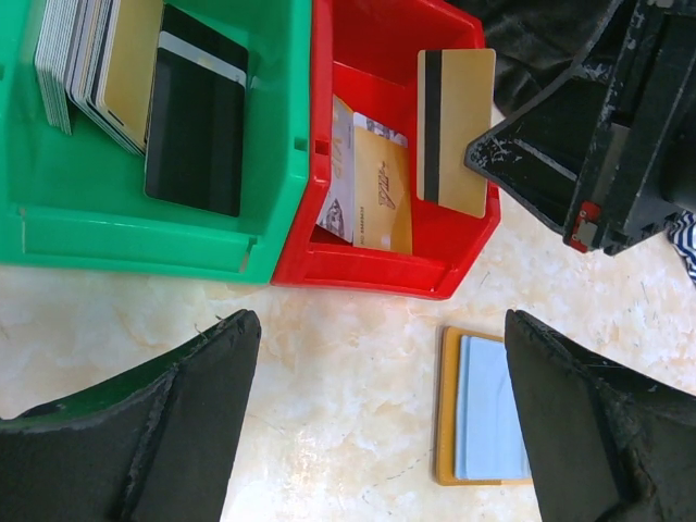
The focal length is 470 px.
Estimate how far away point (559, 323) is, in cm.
40.2
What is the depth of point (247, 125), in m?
0.274
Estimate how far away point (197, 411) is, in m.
0.098
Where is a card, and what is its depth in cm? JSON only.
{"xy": [455, 70], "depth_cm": 23.9}
